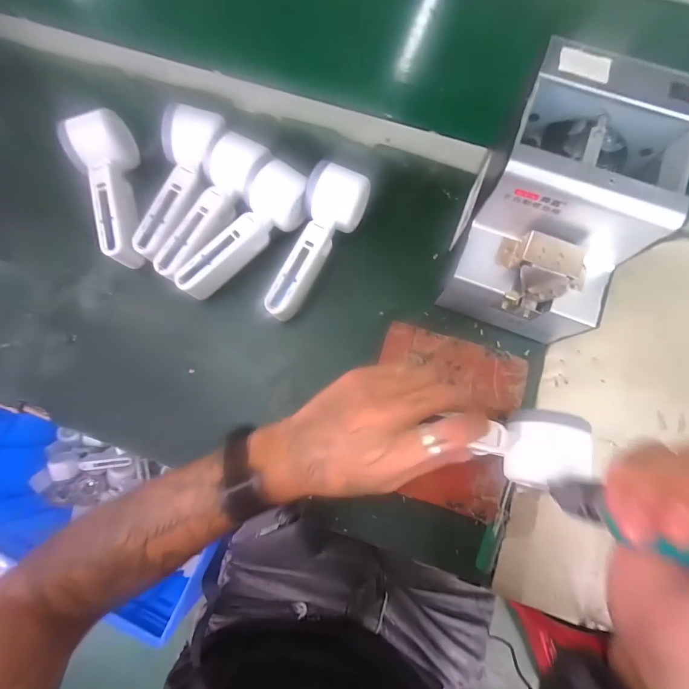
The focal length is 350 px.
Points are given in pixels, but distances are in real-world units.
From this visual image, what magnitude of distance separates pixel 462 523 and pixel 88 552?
11.95 inches

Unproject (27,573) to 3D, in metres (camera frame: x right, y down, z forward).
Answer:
(-0.218, 0.158, 0.244)

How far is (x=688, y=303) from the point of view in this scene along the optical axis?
0.367 m

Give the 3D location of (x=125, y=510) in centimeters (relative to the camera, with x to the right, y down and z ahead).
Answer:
(-16.6, 12.5, 26.8)

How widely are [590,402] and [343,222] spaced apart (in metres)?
0.299

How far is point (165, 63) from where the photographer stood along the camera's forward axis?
43.2 cm

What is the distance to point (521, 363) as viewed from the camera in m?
0.319

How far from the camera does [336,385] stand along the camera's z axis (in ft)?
0.892

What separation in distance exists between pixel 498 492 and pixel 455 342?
132 millimetres

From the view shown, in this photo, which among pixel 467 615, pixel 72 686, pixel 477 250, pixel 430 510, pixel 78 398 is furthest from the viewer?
pixel 72 686

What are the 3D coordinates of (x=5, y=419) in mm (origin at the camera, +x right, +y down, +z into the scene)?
(-672, 148, 704)

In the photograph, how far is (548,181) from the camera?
0.798 ft

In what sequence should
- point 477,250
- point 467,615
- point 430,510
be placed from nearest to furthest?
point 477,250 → point 430,510 → point 467,615

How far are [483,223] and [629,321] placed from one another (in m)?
0.201

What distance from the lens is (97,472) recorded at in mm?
792

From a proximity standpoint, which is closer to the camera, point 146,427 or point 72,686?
point 146,427

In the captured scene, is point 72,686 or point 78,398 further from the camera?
point 72,686

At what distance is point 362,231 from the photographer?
39.1cm

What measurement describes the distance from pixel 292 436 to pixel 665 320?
1.300ft

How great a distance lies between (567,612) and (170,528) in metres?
0.332

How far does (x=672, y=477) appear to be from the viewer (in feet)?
0.490

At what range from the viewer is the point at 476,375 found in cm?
31.9

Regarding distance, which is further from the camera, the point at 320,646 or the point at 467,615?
the point at 467,615
